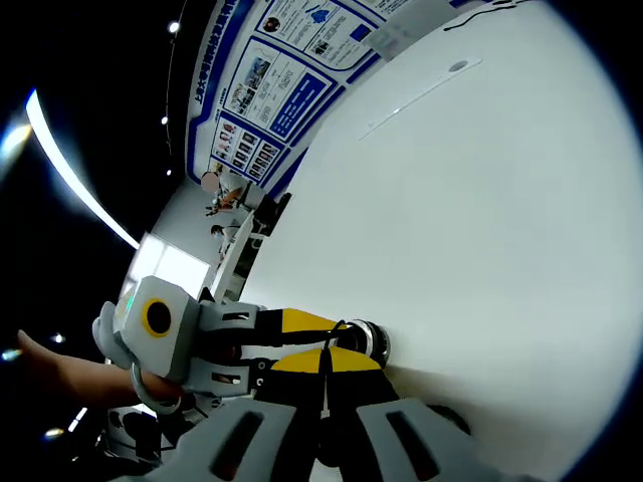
Which is the more faraway one, point x=411, y=274 or point x=163, y=122?
1. point x=411, y=274 2. point x=163, y=122
2
Depth-wise, which is further back, point x=292, y=253 or point x=285, y=319?
1. point x=292, y=253 2. point x=285, y=319
1
does the camera sit more than 24 inches from point x=322, y=279
1. No 2. Yes
1
